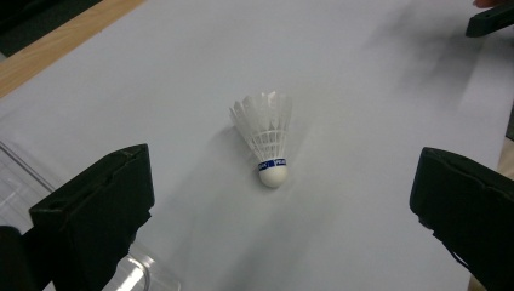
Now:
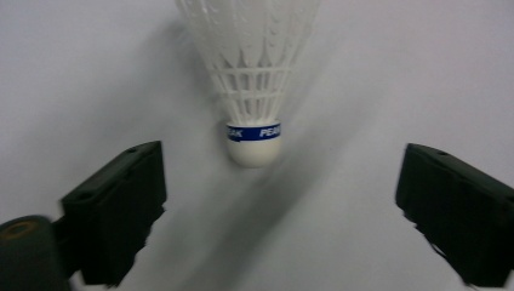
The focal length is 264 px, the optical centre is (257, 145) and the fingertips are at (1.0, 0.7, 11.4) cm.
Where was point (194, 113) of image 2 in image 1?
[239, 167]
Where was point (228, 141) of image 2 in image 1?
[260, 172]
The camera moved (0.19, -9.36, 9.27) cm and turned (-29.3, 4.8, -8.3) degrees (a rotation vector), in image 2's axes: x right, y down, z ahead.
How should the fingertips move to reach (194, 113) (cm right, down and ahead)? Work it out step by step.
In image 1: (239, 167)
Lens distortion: small
With the camera's turn undone = (239, 167) rotated by (29.3, -4.8, 8.3) degrees = (221, 19)
Parallax in y = 19 - 113 = -94 px
Pixels from centre = 19 - 145 = -126 px
Depth = (focal length × move down - pixels from centre × move ahead) / parallax = (264 × (-9.36) - (-126) × 9.27) / (-94) = (-2471.04 - (-1168.02)) / (-94) = -1303.02 / (-94) = 13.9 cm
Right of the camera = (x - centre x) × depth / focal length = (194 - 257) × 13.9 / 264 = -3.3 cm
Down from the camera = (y - centre y) × depth / focal length = (113 - 145) × 13.9 / 264 = -1.7 cm
From the fingertips = (right, down, depth) - fingertips = (-3.3, -1.7, 13.9) - (1.0, 0.7, 11.4) = (-4.3, -2.4, 2.5) cm
Is that point where the fingertips would close? no
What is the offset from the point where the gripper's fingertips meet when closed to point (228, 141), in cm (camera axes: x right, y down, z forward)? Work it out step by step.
In image 1: (260, 172)
Lens distortion: small
With the camera's turn undone = (260, 172) rotated by (29.3, -4.8, 8.3) degrees = (243, 29)
Parallax in y = 29 - 141 = -112 px
Pixels from centre = 29 - 145 = -116 px
Depth = (focal length × move down - pixels from centre × move ahead) / parallax = (264 × (-9.36) - (-116) × 9.27) / (-112) = (-2471.04 - (-1075.32)) / (-112) = -1395.72 / (-112) = 12.5 cm
Right of the camera = (x - centre x) × depth / focal length = (228 - 257) × 12.5 / 264 = -1.4 cm
Down from the camera = (y - centre y) × depth / focal length = (141 - 145) × 12.5 / 264 = -0.2 cm
From the fingertips = (right, down, depth) - fingertips = (-1.4, -0.2, 12.5) - (1.0, 0.7, 11.4) = (-2.4, -0.9, 1.1) cm
Is that point where the fingertips would close? maybe
